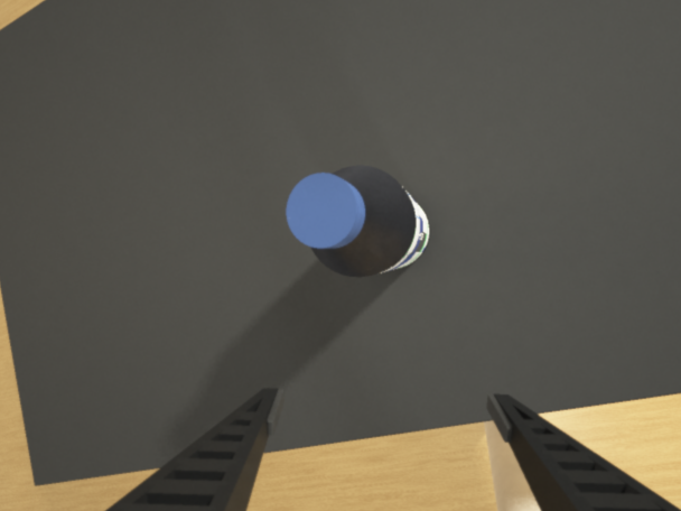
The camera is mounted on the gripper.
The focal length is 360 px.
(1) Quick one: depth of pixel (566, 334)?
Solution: 10.5 inches
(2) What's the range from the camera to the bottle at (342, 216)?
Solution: 5.5 inches
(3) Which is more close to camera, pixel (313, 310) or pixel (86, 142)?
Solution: pixel (313, 310)
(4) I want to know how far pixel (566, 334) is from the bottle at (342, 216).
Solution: 8.9 inches
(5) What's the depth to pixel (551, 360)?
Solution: 10.7 inches
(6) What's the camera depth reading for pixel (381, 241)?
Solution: 6.7 inches
